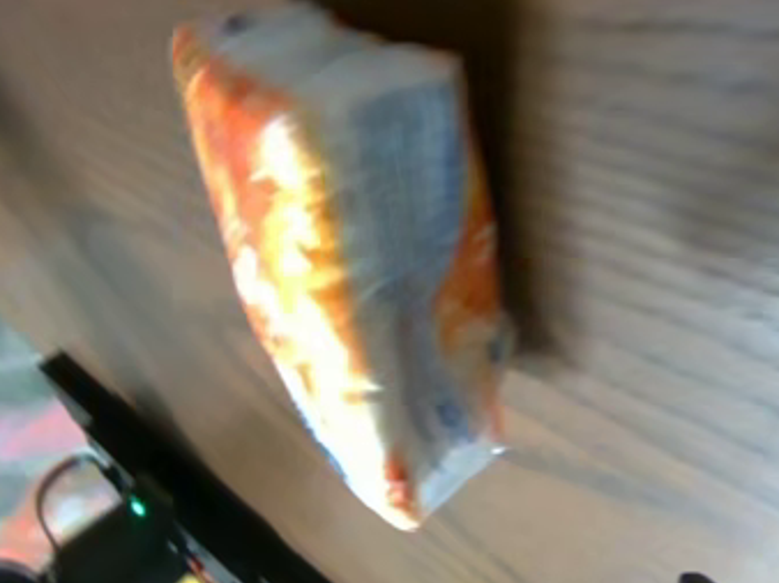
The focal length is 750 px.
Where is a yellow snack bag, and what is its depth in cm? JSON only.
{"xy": [337, 155], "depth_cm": 8.4}
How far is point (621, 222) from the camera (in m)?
0.102
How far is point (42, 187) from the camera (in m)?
0.316
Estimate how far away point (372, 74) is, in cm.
8.7
